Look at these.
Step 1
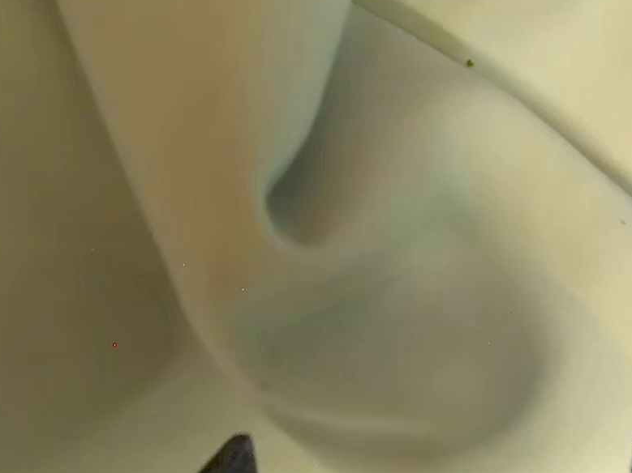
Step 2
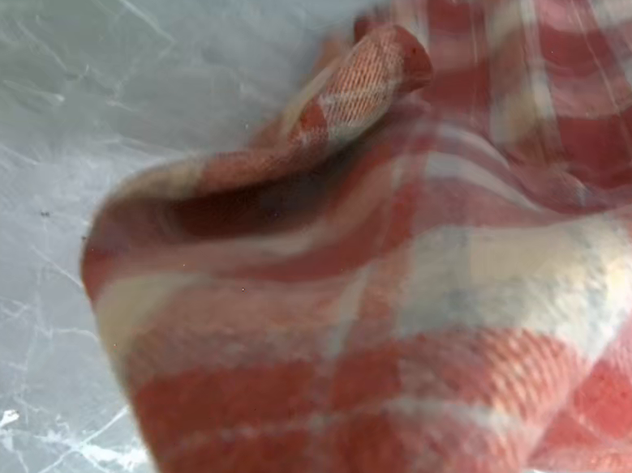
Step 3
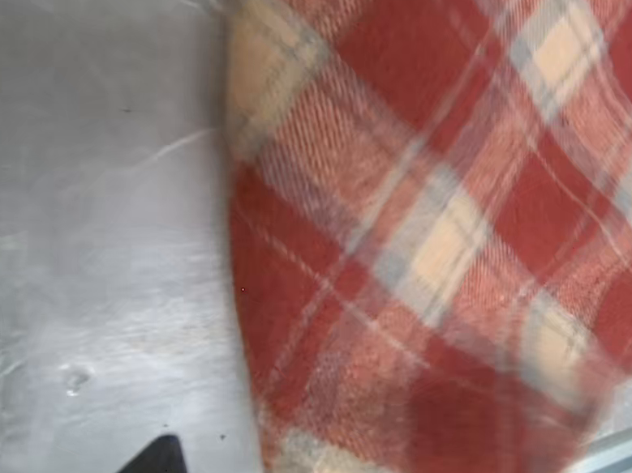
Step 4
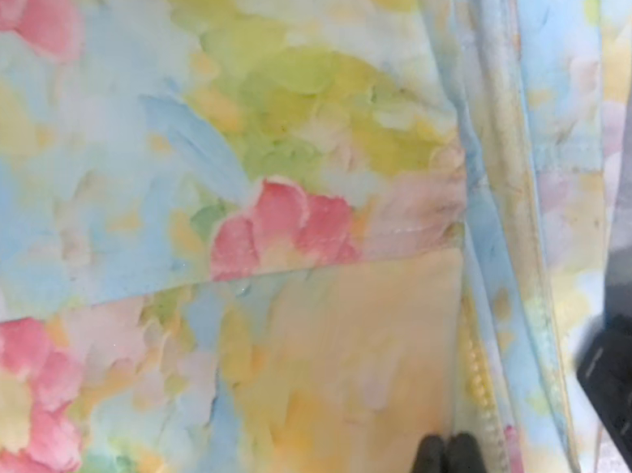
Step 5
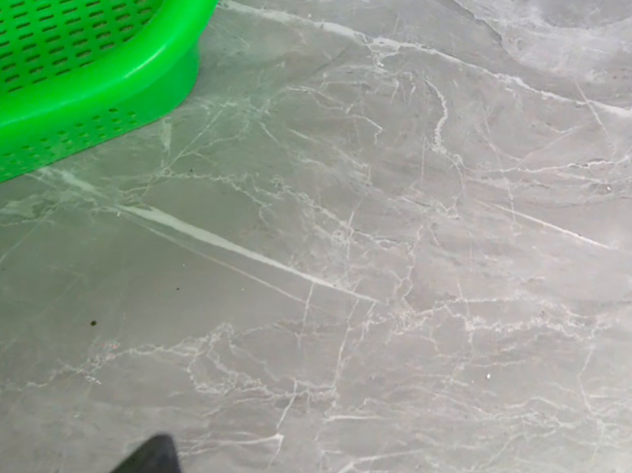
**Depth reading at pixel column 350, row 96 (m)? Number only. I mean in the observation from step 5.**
0.301

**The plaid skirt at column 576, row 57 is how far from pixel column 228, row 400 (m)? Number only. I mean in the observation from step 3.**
0.191

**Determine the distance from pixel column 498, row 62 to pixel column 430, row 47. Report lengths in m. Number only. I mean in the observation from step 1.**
0.026

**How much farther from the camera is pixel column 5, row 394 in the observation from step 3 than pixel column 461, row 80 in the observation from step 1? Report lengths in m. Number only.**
0.081

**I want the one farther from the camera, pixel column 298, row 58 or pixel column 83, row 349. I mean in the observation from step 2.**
pixel column 298, row 58

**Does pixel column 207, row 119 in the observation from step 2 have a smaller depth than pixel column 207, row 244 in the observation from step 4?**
No.

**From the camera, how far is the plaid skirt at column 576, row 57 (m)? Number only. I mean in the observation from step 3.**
0.214

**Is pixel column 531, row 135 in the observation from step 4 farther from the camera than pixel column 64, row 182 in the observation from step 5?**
No.

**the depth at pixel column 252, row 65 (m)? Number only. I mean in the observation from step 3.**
0.192

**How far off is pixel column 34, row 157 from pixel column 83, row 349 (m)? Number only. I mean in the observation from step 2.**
0.099

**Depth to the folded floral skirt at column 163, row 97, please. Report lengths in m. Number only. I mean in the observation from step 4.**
0.128

